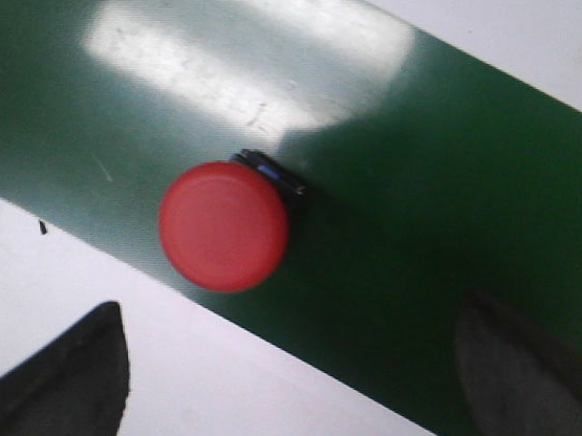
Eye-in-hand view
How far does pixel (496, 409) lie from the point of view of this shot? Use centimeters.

9.7

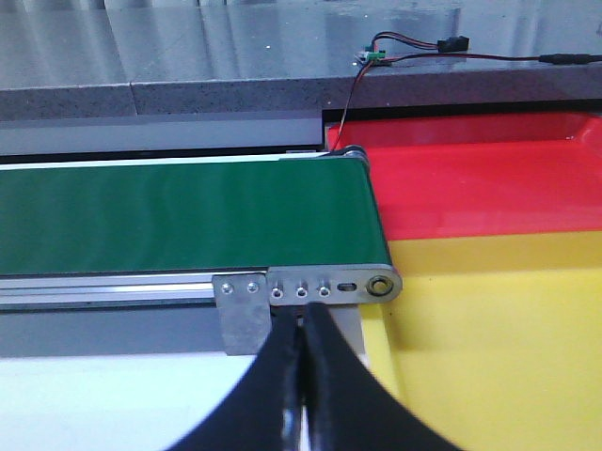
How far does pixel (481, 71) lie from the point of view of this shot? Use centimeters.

52.6

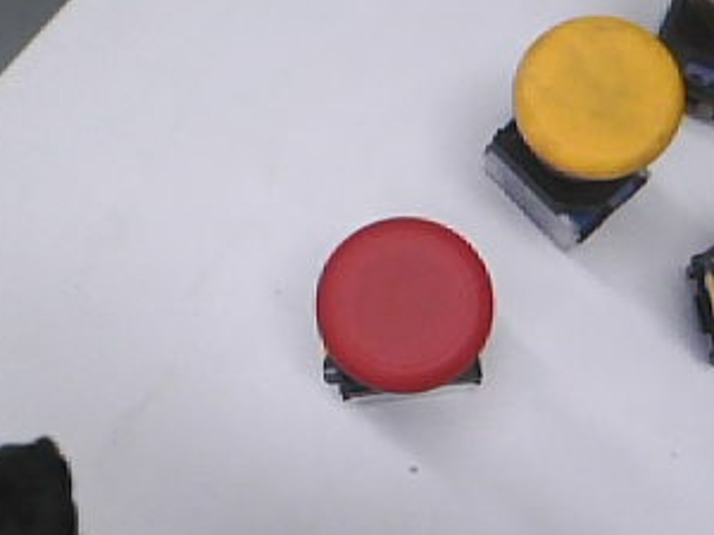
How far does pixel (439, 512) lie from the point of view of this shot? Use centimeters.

31.4

